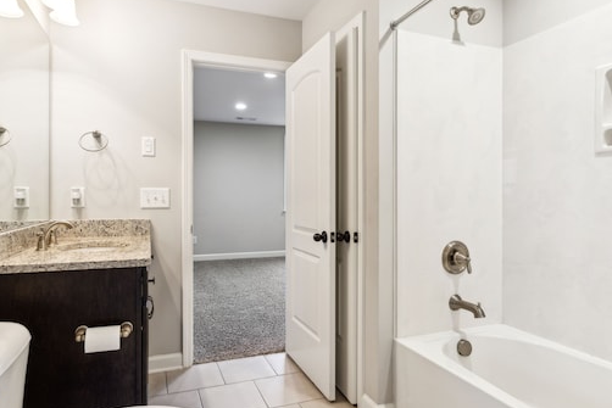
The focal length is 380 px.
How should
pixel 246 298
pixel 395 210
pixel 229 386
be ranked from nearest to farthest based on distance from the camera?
pixel 395 210
pixel 229 386
pixel 246 298

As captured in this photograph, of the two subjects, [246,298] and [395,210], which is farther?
[246,298]

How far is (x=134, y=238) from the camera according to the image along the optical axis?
2.33 meters

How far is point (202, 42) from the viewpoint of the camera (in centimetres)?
249

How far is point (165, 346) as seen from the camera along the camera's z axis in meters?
2.45

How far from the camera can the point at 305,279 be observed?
2.40 metres

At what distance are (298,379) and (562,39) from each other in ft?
7.68

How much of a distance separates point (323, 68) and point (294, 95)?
410 millimetres

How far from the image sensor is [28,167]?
1.82m

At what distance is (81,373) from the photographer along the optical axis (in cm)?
145

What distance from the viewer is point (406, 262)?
195 centimetres

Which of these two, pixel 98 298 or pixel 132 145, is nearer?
pixel 98 298

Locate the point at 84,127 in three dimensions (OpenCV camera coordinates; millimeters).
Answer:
(-1355, -470, 2246)

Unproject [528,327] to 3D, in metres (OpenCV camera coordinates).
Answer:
(1.17, 0.65, 2.12)

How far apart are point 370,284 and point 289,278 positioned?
0.80 m

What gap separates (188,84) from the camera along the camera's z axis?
95.8 inches

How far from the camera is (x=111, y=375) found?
1.49 metres

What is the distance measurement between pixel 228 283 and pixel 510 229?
3.56 metres

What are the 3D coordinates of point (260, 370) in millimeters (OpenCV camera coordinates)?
(-300, 1076, 2474)

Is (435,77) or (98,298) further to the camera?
(435,77)

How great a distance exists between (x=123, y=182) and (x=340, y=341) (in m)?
1.63

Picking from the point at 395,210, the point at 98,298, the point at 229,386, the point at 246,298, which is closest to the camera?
the point at 98,298

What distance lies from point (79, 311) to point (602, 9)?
8.50 feet
